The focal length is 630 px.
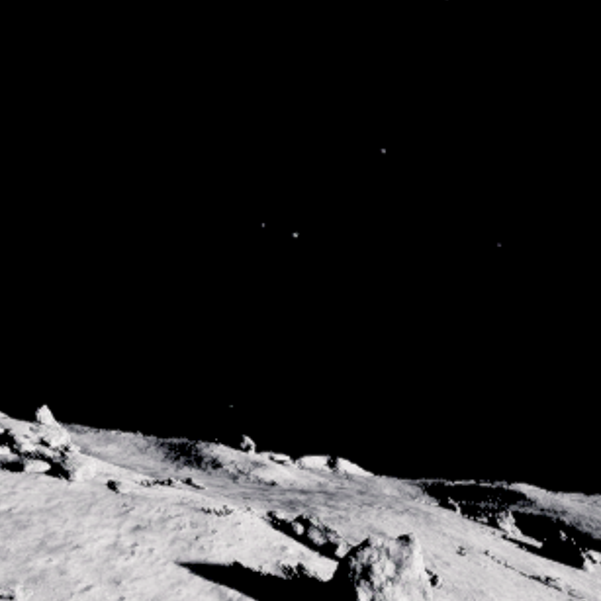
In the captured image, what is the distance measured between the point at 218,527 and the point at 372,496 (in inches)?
2220

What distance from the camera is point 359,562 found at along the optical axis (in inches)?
602

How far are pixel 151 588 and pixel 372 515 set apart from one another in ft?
109

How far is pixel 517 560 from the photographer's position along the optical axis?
43581mm

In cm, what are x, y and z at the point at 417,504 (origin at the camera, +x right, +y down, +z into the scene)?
(1404, 2476, 7053)

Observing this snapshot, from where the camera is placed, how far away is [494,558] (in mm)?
39376

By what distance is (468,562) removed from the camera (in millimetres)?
34712

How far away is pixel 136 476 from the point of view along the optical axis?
24.3 meters

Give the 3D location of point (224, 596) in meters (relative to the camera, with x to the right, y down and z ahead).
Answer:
(-1.83, 7.21, 14.10)

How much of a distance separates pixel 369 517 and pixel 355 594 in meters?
29.0

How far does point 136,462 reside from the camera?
254 feet

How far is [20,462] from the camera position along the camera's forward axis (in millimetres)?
19639

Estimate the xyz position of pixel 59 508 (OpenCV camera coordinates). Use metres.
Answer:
(-6.51, 5.80, 16.59)

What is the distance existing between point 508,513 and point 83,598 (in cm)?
6607

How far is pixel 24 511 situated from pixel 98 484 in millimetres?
4206

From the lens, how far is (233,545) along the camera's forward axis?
17.9m

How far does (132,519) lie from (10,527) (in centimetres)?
367

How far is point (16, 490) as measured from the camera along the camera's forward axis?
17.0 m
